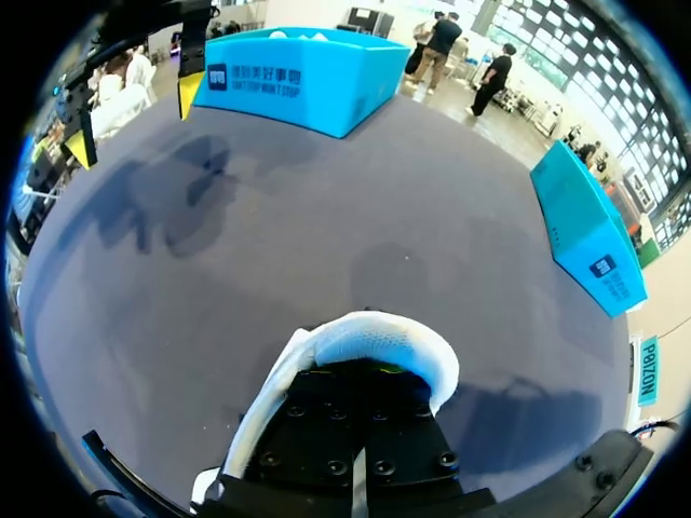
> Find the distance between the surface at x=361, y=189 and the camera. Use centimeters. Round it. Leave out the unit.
25
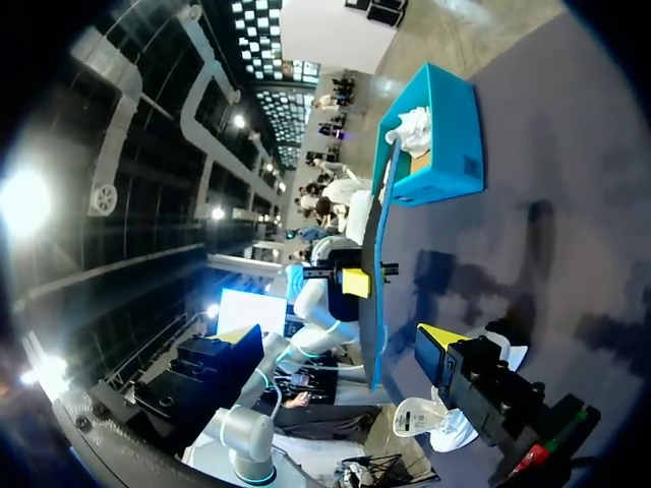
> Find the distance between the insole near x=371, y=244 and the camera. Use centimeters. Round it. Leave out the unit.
20
